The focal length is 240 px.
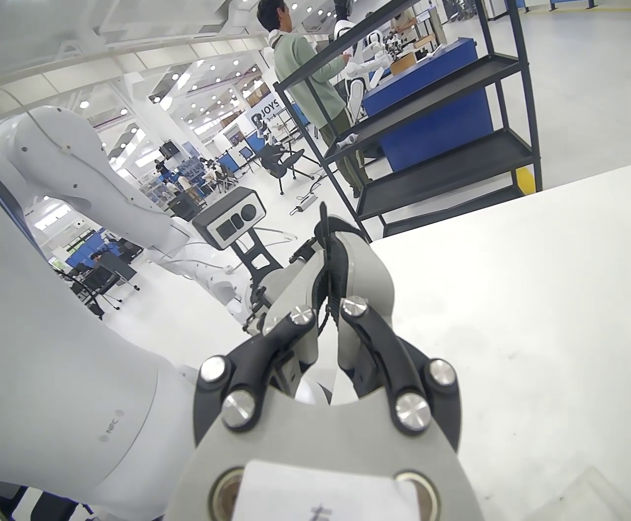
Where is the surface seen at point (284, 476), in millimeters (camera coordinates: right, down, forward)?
(-10, 53, 51)

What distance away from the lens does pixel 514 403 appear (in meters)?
0.239

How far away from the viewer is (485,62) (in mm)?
962

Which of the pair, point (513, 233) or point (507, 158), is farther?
point (507, 158)

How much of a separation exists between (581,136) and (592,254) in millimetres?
1894

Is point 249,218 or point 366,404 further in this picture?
point 249,218

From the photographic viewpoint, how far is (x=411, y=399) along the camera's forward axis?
6.0cm

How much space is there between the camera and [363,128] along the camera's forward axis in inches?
49.99

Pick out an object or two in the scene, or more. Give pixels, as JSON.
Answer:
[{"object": "black zip tie", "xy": [324, 217]}]

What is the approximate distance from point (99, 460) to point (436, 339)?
46.7 centimetres

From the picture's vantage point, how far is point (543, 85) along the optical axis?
2.170 meters

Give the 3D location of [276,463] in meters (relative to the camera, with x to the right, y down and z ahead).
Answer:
(-0.012, 0.051, 0.053)

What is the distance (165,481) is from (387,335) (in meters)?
0.469

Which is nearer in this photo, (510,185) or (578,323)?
(578,323)

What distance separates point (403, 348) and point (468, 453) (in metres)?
0.267

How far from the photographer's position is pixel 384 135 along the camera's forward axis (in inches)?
39.07

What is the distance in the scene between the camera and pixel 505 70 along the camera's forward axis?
73.6cm

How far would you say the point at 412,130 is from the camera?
1.398 meters
